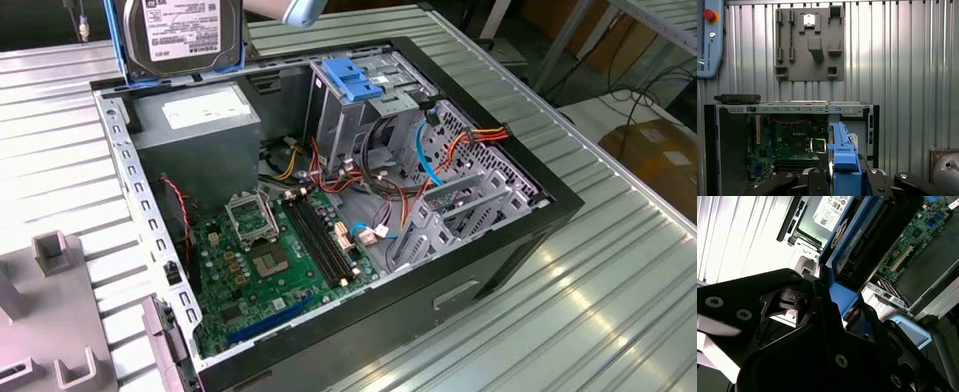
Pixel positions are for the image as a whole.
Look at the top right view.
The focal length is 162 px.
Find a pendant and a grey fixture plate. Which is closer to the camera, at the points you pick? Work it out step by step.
Pendant: pixel (709, 40), depth ≈ 46.6 cm
Grey fixture plate: pixel (809, 45), depth ≈ 34.9 cm
Depths: 34.9 < 46.6
Closer: grey fixture plate
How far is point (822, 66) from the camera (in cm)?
48.9
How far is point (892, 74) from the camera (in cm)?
49.2
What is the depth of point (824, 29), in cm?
48.2
